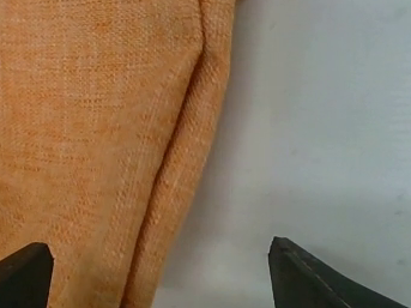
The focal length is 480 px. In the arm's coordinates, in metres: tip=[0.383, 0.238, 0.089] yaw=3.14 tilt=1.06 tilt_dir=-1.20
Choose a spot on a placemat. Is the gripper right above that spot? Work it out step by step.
Placemat: pixel (54, 102)
Spot straight below the gripper: (244, 243)
Gap right in the picture ≈ -0.068 m
Gap up in the picture ≈ 0.062 m
Picture right, in the arm's axes = (cos(yaw), sin(yaw)) = (cos(3.14), sin(3.14)) = (-1.000, 0.002)
Picture up, in the arm's axes = (-sin(yaw), cos(yaw)) = (-0.002, -1.000)
Move = gap right * picture right + gap up * picture up = -0.068 * (-1.000, 0.002) + 0.062 * (-0.002, -1.000) = (0.068, -0.062) m
New position = tip + move = (0.383, 0.238) + (0.068, -0.062) = (0.451, 0.176) m
Distance to move = sqrt(0.068^2 + (-0.062)^2) = 0.092 m
Lined up (within 0.02 m)? 0.092 >= 0.02, so no
